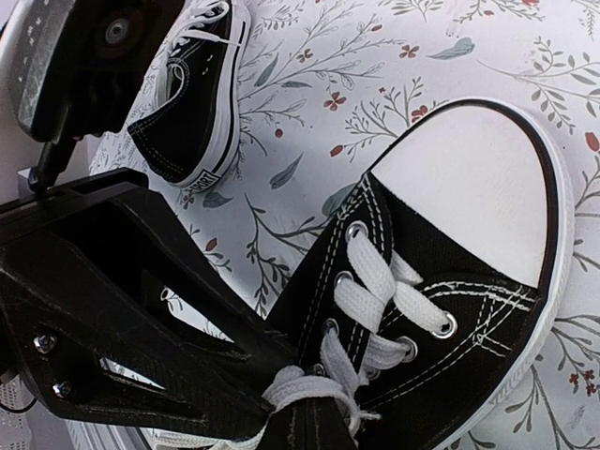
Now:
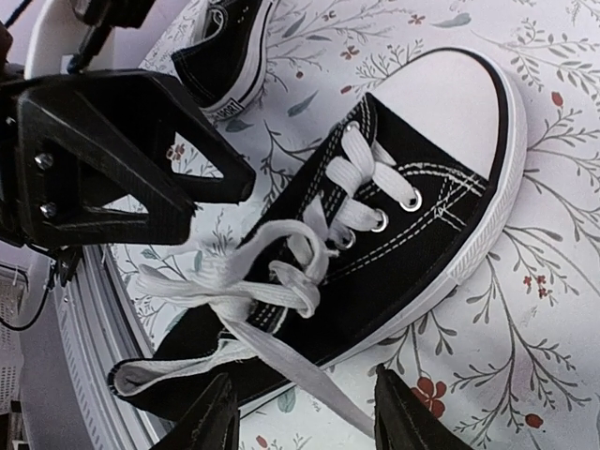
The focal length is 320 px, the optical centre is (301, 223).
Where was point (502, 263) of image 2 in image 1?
[546, 363]
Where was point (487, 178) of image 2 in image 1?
[535, 286]
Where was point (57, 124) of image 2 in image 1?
moved
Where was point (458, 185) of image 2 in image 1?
[501, 303]
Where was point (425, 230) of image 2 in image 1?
[462, 360]
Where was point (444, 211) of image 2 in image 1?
[485, 337]
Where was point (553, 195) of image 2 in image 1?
[598, 270]
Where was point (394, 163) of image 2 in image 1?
[418, 279]
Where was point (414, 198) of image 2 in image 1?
[447, 323]
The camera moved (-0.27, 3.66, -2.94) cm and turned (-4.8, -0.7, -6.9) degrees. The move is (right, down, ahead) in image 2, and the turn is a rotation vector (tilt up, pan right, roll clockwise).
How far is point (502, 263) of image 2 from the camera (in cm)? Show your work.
In image 1: (546, 363)
Lens distortion: too large to triangulate
Estimated depth ≈ 11.7 cm
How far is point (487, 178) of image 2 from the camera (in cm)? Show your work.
In image 1: (535, 286)
Lens distortion: too large to triangulate
Estimated depth ≈ 10.4 cm
